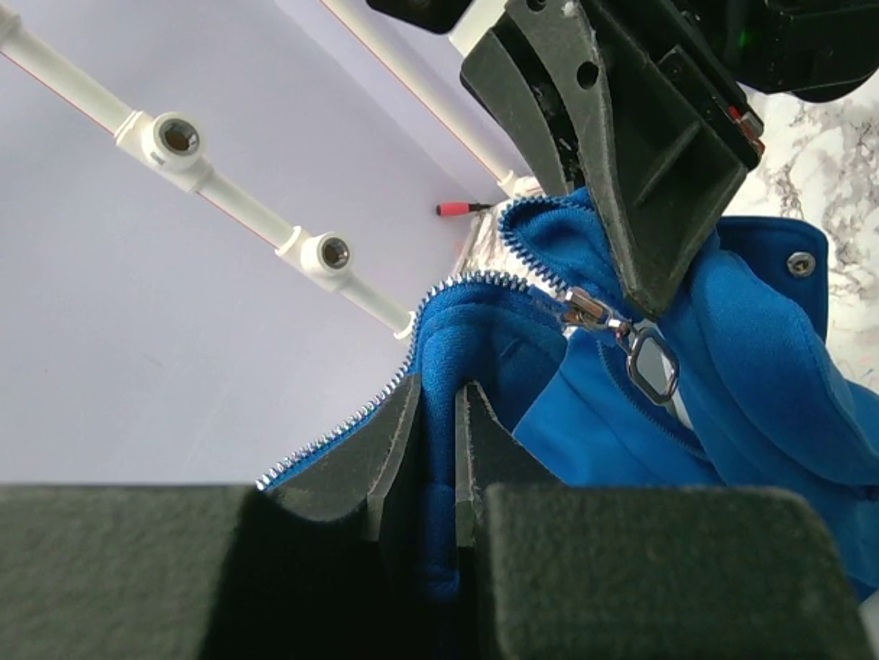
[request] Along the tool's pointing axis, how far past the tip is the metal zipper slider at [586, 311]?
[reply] Something like 0.8 inches.
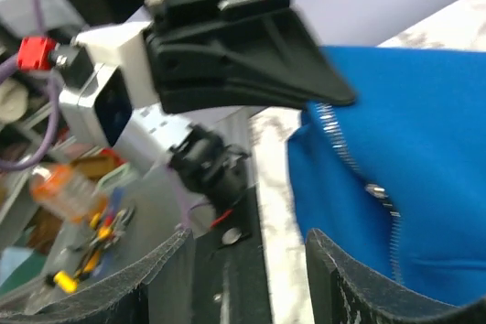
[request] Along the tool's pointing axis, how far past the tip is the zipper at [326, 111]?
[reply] Something like 3.7 inches.
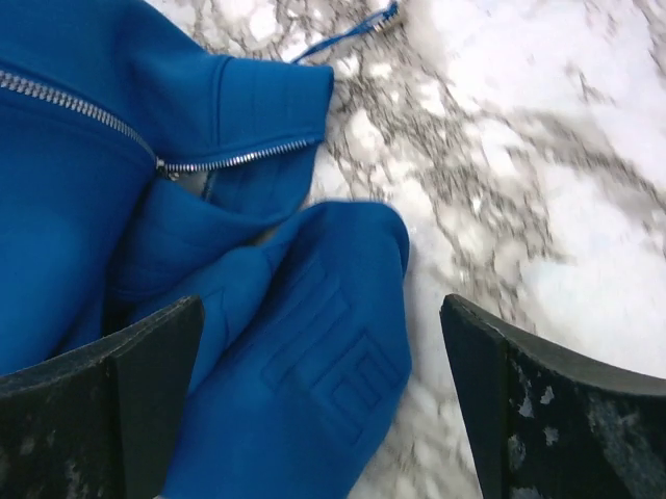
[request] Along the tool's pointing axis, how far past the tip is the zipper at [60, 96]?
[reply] Something like 3.1 inches.
